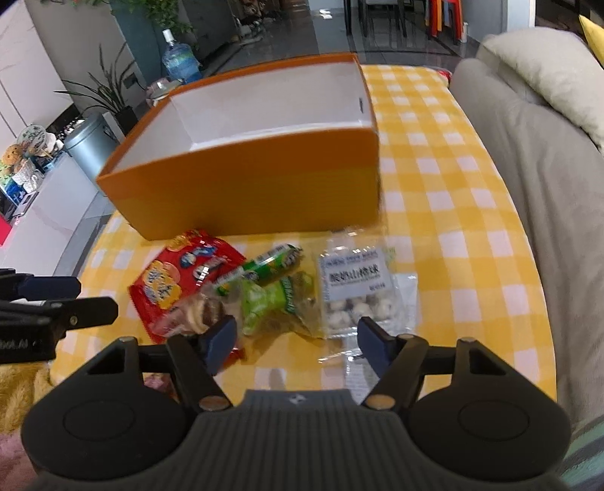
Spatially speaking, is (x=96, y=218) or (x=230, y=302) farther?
(x=96, y=218)

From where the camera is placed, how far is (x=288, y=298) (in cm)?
20.9

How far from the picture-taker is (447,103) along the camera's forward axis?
40.0 centimetres

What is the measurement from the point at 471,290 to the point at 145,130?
433 millimetres

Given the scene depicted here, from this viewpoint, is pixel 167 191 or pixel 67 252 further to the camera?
pixel 67 252

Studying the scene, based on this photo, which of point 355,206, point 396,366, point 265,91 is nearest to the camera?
point 396,366

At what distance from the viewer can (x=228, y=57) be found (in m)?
2.300

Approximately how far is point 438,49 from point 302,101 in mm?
2284

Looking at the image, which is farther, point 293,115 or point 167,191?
point 293,115

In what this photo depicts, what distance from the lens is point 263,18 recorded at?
11.339ft

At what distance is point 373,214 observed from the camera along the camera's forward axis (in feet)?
0.856

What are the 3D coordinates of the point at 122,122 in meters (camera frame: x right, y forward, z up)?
(-1.151, 1.444, 0.863)

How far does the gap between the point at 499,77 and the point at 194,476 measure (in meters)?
0.873

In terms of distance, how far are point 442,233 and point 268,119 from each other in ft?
0.999

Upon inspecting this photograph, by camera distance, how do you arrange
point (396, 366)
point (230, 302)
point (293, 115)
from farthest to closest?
1. point (293, 115)
2. point (230, 302)
3. point (396, 366)

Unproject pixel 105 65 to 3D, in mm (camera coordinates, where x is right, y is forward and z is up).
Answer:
(-1376, 1318, 1356)

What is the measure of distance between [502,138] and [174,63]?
91.78 inches

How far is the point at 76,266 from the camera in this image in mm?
978

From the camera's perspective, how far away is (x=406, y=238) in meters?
0.264

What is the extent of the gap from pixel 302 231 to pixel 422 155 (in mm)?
193

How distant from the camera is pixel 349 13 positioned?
2.142 metres

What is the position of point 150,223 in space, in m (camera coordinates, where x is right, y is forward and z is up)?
(-0.177, 0.304, 0.037)

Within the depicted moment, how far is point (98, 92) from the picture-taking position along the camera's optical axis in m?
1.108
